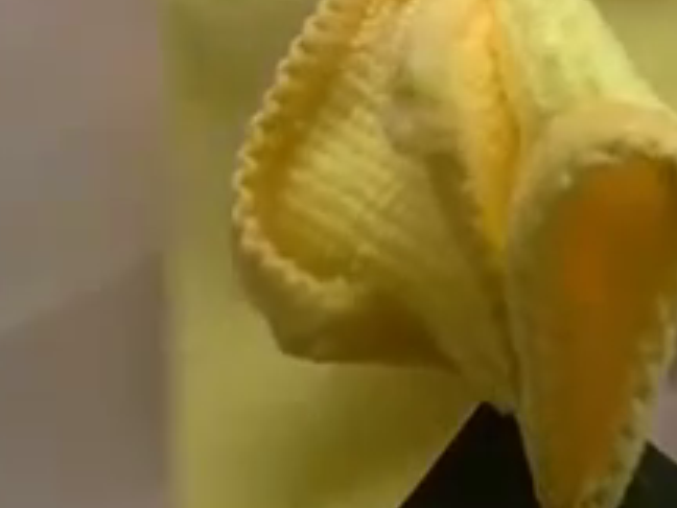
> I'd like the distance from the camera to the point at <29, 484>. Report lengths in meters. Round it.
0.18 m
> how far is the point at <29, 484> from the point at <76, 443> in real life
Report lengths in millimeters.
10 mm
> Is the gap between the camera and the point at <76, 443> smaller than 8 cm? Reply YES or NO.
NO
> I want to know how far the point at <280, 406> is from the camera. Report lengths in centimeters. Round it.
19 cm
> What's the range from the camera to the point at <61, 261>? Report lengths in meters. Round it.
0.19 m
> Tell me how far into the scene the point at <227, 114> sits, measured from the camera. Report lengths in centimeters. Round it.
19 cm
